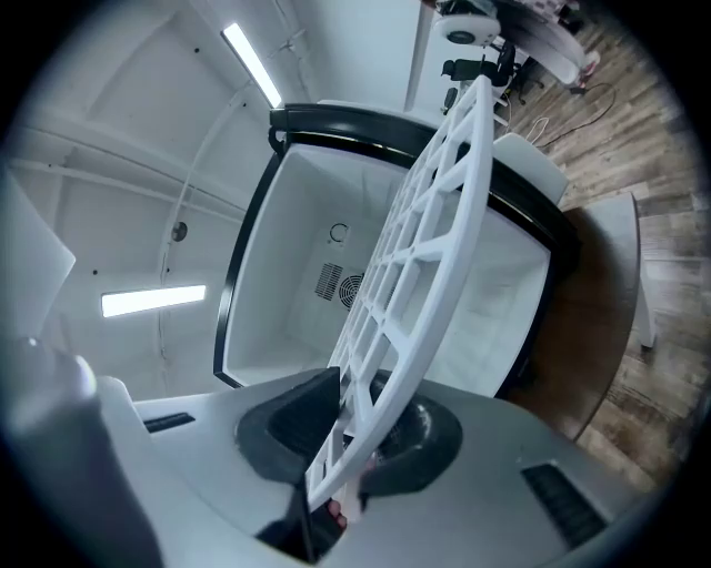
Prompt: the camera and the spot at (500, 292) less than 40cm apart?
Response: Yes

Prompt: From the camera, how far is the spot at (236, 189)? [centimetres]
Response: 204.6cm

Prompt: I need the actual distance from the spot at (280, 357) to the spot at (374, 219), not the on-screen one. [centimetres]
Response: 35.4cm

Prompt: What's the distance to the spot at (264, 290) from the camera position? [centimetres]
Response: 26.5cm

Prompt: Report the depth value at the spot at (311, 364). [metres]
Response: 0.328m

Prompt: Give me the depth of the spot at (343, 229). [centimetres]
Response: 38.6cm

